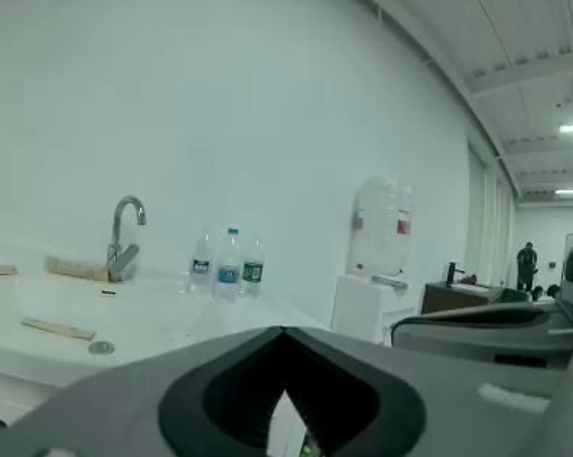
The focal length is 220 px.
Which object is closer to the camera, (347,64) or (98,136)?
(98,136)

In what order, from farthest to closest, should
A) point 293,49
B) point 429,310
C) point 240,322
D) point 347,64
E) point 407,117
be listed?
point 429,310 > point 407,117 > point 347,64 > point 293,49 > point 240,322

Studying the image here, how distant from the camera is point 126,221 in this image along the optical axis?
598 mm

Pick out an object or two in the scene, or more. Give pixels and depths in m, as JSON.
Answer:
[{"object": "faucet", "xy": [117, 255], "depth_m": 0.544}]

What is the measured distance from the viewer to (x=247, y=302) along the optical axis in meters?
0.677

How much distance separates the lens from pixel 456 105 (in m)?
1.769

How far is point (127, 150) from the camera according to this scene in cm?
58.0

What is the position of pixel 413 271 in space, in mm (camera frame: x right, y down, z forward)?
(883, 308, 1391)

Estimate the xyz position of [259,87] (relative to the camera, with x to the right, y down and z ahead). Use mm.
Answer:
(-109, -572, 776)

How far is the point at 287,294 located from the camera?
910 millimetres

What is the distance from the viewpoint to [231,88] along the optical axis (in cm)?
72.4

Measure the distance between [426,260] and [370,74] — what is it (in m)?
1.346

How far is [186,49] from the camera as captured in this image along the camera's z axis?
2.039ft

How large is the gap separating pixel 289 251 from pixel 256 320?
39.6cm

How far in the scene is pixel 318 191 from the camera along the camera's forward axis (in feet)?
3.102

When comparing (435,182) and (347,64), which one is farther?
(435,182)

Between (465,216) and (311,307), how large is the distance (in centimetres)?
198.4

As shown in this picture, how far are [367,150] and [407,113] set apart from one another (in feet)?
1.910
